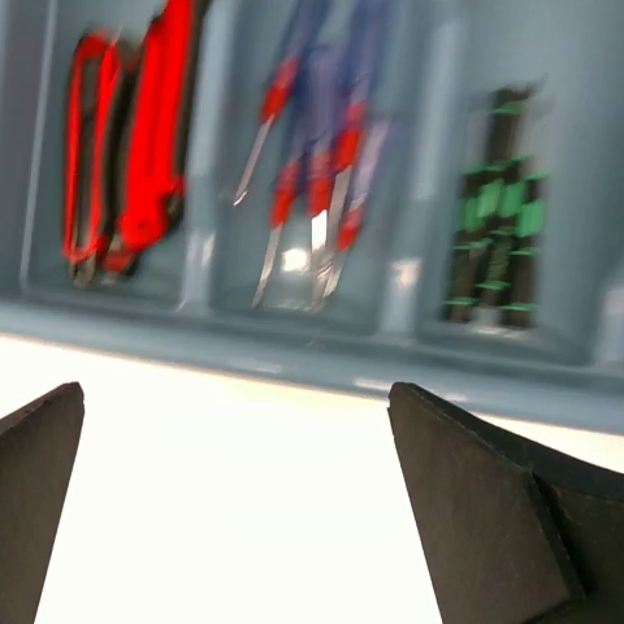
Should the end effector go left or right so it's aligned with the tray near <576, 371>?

Right

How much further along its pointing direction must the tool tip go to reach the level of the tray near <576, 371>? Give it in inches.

About 3.0 in

